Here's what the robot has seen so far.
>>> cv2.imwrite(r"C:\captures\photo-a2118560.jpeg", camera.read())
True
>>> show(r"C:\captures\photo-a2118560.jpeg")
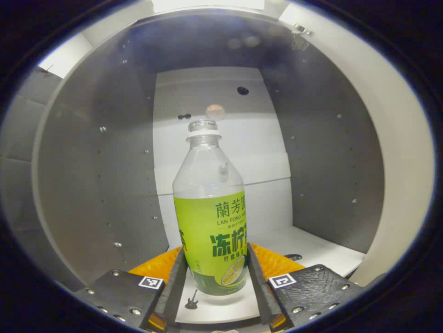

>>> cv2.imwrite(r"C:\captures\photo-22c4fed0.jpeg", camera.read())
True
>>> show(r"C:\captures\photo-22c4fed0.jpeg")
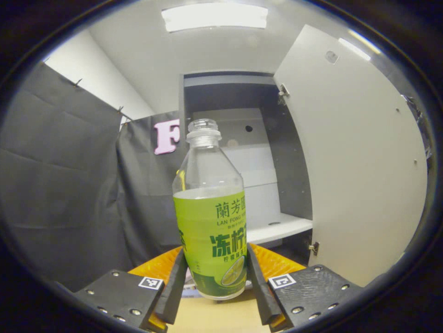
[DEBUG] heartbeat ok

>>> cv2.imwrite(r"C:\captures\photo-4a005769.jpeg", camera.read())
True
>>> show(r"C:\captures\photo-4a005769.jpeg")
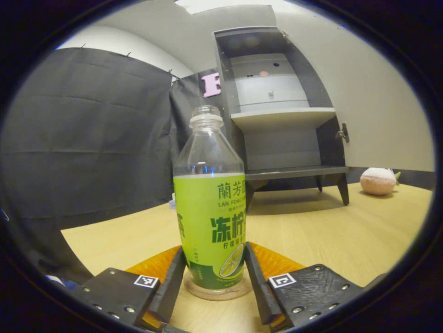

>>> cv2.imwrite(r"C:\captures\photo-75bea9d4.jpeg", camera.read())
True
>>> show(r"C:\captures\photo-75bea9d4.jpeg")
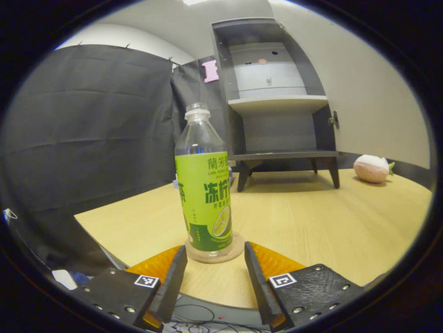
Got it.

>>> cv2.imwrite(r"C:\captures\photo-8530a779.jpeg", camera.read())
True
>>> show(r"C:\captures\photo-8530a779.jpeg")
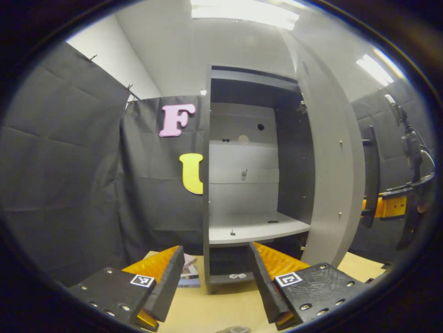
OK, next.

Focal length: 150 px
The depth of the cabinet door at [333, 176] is 32.7 cm.
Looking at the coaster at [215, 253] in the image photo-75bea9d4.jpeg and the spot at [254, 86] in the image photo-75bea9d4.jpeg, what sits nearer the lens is the coaster at [215, 253] in the image photo-75bea9d4.jpeg.
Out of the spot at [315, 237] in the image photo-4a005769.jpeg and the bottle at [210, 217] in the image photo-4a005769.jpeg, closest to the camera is the bottle at [210, 217] in the image photo-4a005769.jpeg.
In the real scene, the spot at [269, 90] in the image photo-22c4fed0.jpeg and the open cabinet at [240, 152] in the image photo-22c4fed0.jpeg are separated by 33.9 cm, point to point.
